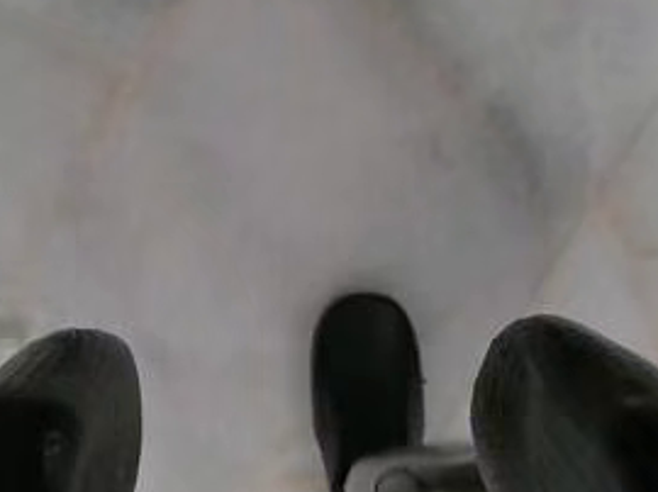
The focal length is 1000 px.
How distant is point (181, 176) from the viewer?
0.66m

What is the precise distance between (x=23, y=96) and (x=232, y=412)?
0.26 m

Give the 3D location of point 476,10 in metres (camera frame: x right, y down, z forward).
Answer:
(0.095, -0.152, 0.668)

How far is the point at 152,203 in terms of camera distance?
0.66 m

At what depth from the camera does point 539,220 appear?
2.166ft

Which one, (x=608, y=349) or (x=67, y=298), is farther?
(x=67, y=298)

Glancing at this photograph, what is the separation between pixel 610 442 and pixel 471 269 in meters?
0.59

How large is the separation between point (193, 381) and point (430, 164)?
0.21 meters

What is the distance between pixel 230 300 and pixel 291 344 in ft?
0.16

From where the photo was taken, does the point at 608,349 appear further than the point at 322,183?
No

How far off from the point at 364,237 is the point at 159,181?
14.1 cm

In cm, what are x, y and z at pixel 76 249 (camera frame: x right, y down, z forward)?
(-17.0, 0.3, 66.0)

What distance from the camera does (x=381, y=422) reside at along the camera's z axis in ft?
2.01

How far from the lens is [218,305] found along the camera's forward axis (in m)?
0.66

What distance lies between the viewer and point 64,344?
0.09 metres

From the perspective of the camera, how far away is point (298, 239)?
659 mm

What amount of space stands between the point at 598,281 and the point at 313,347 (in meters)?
0.19

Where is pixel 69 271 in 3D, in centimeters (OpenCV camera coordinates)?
(-17.5, 1.8, 66.0)

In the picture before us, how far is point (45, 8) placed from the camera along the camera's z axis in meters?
0.67

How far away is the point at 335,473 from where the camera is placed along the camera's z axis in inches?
24.55

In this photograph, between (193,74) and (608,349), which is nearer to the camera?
(608,349)
